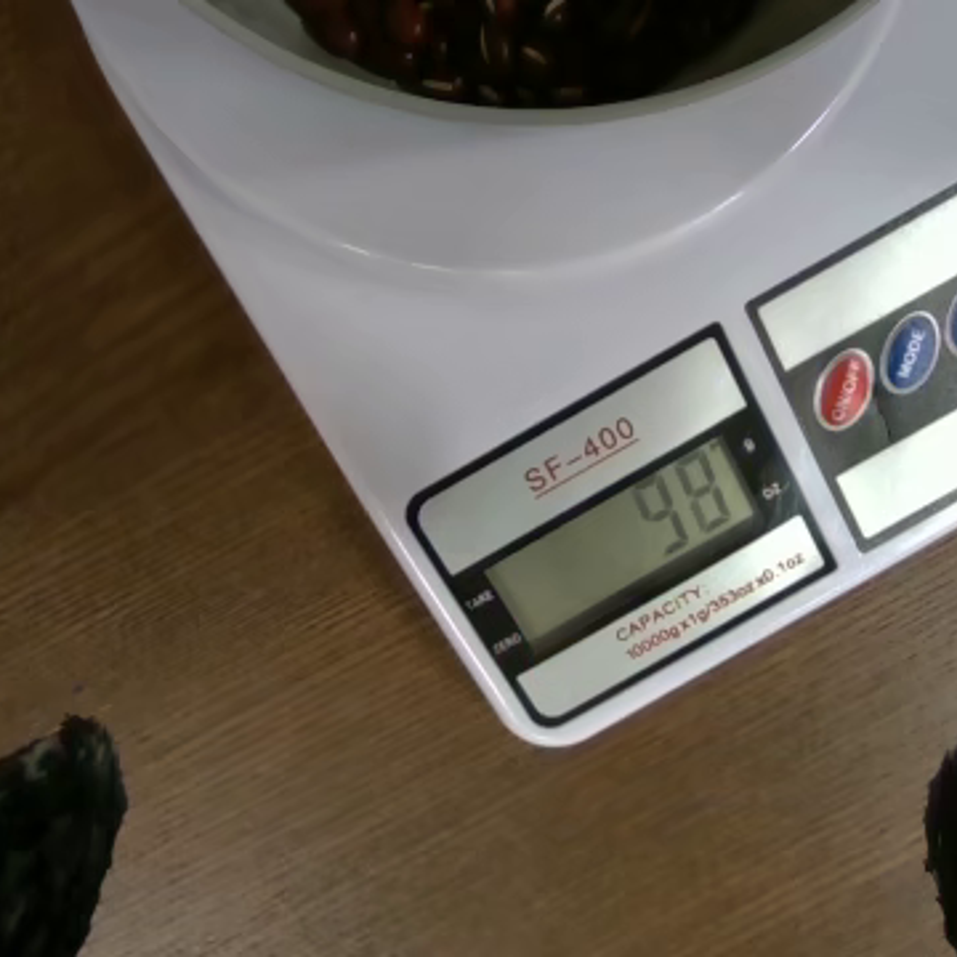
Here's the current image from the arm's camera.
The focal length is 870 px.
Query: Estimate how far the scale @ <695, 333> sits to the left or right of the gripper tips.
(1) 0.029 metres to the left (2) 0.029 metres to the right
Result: 2
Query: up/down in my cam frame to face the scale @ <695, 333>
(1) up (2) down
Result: 1
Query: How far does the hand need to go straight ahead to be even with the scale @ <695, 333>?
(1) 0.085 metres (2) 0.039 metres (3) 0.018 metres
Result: 1
